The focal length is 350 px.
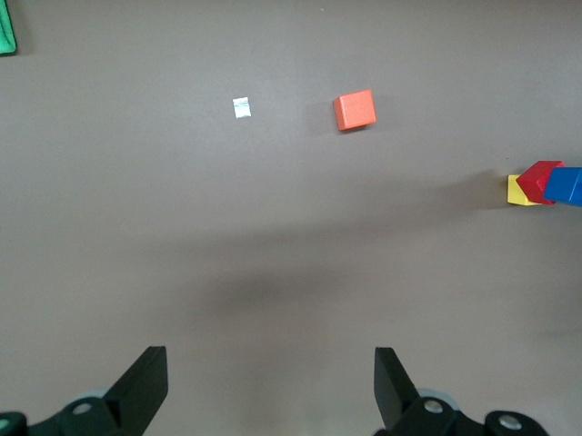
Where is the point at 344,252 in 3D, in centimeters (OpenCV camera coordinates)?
(8.8, 5.3, 62.0)

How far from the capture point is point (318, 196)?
1.968 ft

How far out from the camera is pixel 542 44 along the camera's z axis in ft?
1.917

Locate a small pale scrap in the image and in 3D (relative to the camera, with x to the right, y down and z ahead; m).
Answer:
(241, 108), at (-0.084, -0.182, 0.565)

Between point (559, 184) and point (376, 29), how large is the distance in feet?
1.191

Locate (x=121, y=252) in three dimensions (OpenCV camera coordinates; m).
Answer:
(-0.290, 0.052, 0.589)

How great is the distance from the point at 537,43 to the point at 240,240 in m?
0.597

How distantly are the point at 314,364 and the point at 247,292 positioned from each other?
7.39 inches

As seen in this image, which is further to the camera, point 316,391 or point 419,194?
point 316,391

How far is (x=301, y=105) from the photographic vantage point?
1.876 feet

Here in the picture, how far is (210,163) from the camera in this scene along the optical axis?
0.576 meters

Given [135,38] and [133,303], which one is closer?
[135,38]

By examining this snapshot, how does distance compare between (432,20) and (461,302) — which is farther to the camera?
(461,302)

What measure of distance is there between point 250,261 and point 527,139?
0.529 metres

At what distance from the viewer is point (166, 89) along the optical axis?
550 millimetres

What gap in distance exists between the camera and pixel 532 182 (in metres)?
0.549

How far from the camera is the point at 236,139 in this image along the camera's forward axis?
22.54 inches

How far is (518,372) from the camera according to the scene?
694mm
